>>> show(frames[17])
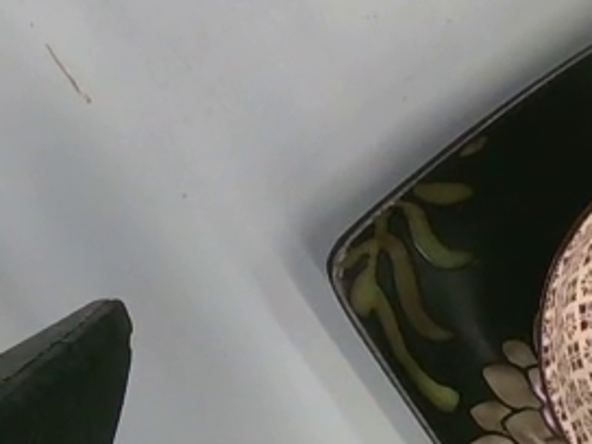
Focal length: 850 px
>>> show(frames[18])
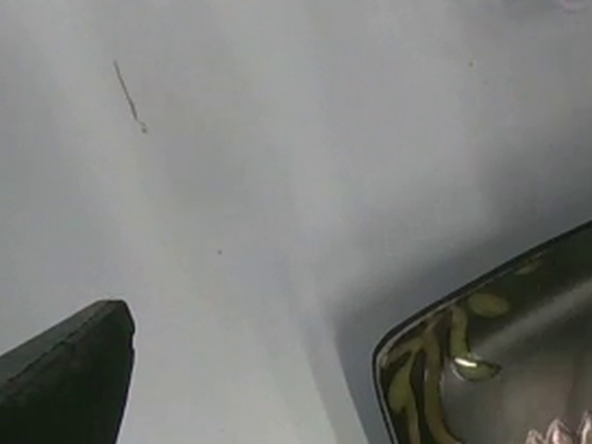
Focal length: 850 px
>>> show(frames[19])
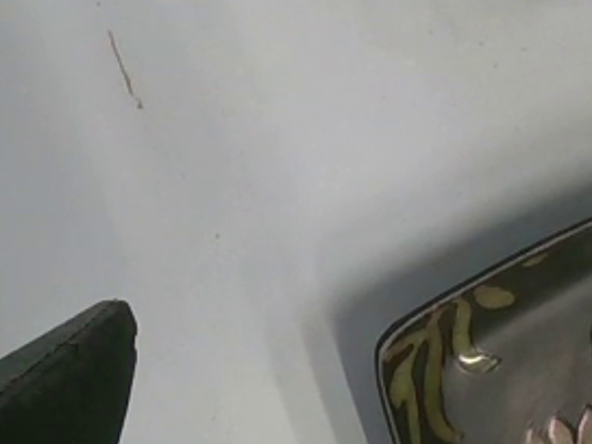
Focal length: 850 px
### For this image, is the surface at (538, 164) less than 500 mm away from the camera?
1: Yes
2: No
1: Yes

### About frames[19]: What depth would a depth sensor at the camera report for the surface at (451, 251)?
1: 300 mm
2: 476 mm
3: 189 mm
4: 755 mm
1: 300 mm

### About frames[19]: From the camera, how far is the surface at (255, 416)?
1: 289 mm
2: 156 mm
1: 289 mm

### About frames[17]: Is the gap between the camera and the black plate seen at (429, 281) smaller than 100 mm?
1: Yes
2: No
2: No

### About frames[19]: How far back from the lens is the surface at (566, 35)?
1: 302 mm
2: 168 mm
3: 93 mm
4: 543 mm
1: 302 mm

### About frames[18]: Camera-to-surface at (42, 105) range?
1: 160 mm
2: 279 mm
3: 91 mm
2: 279 mm

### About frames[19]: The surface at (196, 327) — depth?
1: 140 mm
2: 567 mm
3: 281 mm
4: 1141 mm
3: 281 mm

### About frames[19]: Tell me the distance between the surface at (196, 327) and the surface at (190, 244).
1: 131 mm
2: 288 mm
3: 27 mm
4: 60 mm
3: 27 mm

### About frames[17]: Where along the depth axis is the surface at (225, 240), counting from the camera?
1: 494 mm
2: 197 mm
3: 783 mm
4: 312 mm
4: 312 mm

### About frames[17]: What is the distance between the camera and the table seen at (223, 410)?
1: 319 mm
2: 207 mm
1: 319 mm

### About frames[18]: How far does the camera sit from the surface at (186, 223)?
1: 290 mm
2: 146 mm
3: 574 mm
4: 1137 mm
1: 290 mm

